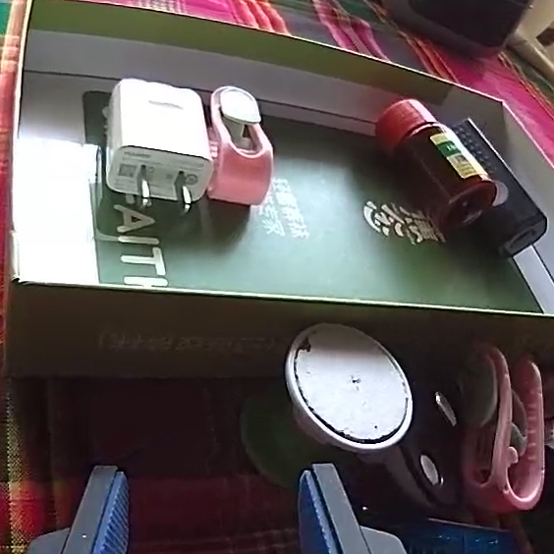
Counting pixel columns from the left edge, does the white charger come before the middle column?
yes
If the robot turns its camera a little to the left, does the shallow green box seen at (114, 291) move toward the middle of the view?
yes
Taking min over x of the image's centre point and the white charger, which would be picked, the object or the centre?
the object
